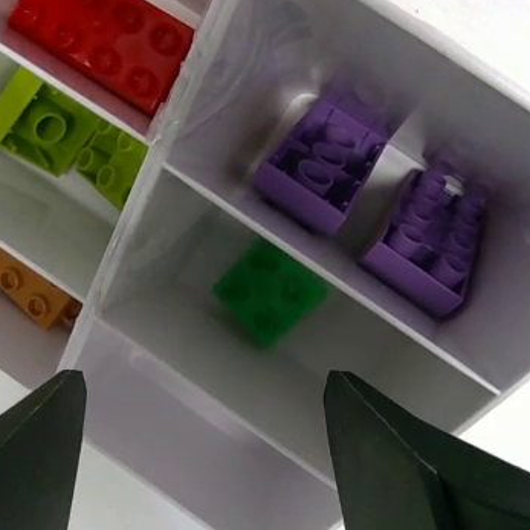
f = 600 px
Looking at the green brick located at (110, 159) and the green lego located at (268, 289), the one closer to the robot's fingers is the green lego.
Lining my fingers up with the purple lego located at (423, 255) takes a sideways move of 0.070 m to the right.
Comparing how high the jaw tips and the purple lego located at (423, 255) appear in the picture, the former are lower.
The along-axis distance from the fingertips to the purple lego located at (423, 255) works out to 0.053 m.
